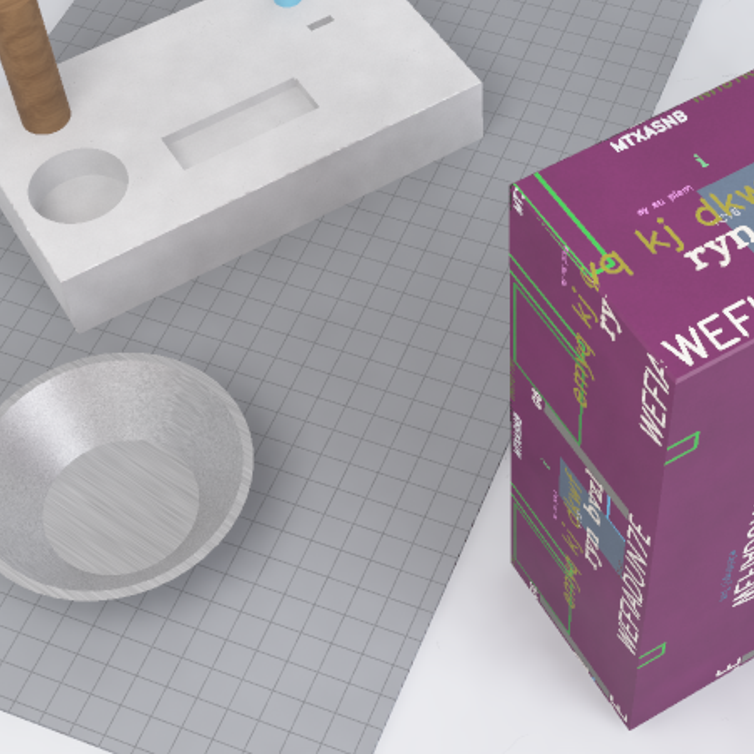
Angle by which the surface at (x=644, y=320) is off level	0°
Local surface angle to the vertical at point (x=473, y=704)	90°
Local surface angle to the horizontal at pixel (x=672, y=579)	90°
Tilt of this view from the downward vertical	35°
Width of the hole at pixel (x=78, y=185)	0.042 metres
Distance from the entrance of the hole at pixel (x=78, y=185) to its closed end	0.017 metres
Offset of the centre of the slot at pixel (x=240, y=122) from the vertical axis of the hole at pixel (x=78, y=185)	0.073 metres
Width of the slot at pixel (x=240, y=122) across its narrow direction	0.022 metres
